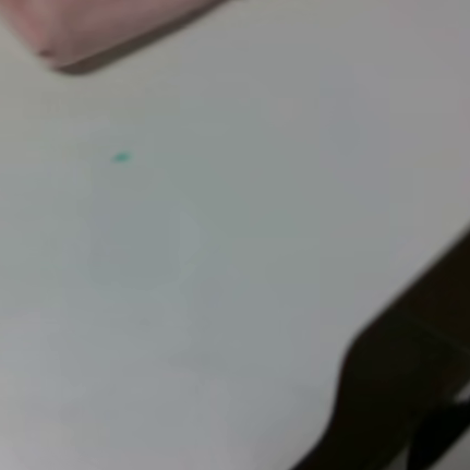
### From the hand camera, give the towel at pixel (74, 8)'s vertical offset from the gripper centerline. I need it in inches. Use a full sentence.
The gripper-frame vertical offset from the gripper line to the towel comes out to 1.6 in up.

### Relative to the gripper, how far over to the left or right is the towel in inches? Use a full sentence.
Relative to the jaws, the side-to-side position of the towel is 2.5 in left.

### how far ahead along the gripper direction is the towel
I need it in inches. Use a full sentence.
The forward offset of the towel from the gripper's fingertips along the tool axis is 11.5 in.

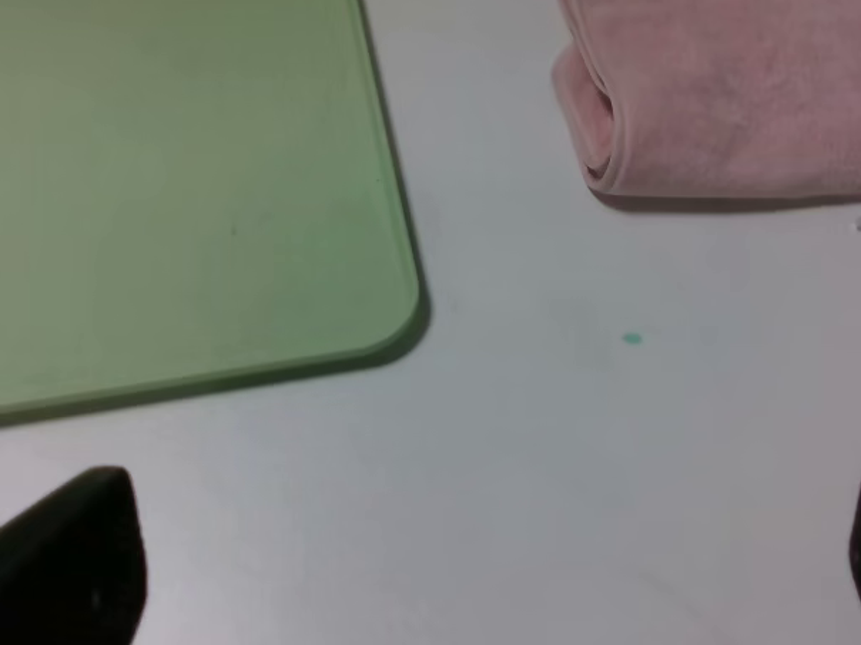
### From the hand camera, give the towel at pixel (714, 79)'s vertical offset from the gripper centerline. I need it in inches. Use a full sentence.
The gripper-frame vertical offset from the gripper line to the towel comes out to 0.7 in up.

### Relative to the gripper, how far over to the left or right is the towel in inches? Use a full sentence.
Relative to the jaws, the side-to-side position of the towel is 4.4 in right.

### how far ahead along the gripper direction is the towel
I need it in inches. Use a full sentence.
The forward offset of the towel from the gripper's fingertips along the tool axis is 11.9 in.

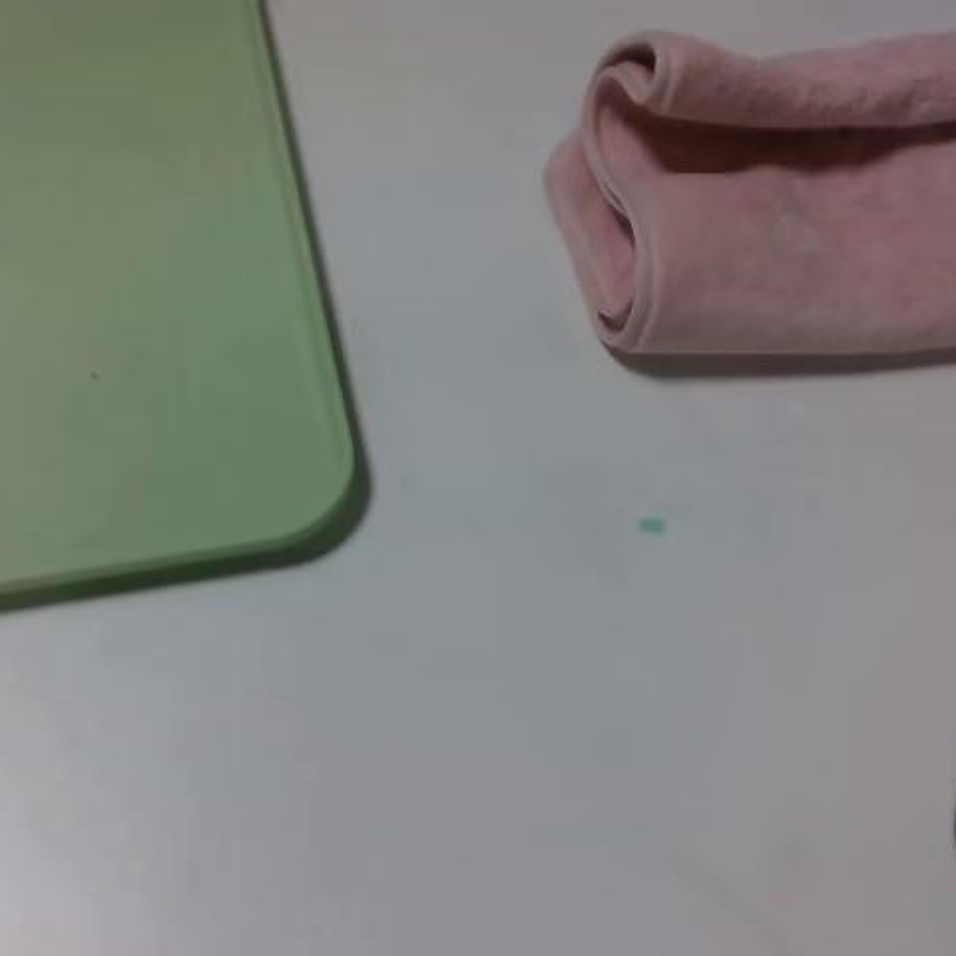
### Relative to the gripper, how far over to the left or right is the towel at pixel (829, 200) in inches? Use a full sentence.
Relative to the jaws, the side-to-side position of the towel is 5.2 in right.

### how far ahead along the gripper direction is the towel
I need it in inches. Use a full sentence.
The forward offset of the towel from the gripper's fingertips along the tool axis is 11.6 in.

